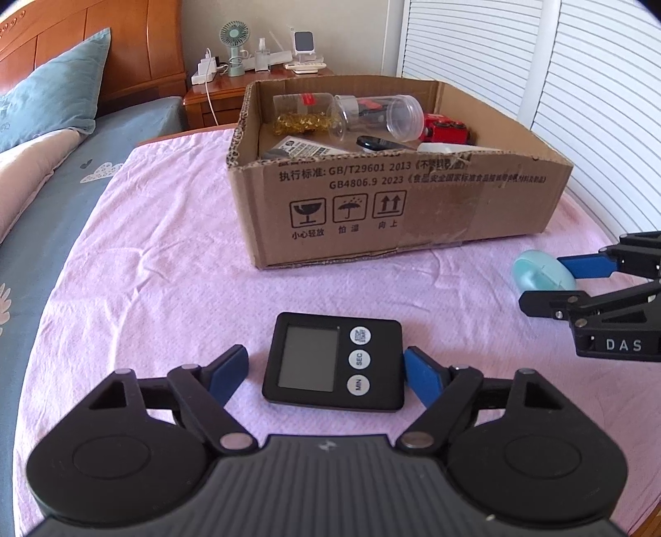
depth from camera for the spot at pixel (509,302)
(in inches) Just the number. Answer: 7.4
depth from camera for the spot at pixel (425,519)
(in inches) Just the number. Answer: 1.5
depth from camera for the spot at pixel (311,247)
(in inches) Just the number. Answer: 7.5
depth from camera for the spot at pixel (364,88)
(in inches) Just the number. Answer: 13.2
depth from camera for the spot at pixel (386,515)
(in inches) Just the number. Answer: 1.5
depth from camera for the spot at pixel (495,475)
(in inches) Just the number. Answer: 1.7
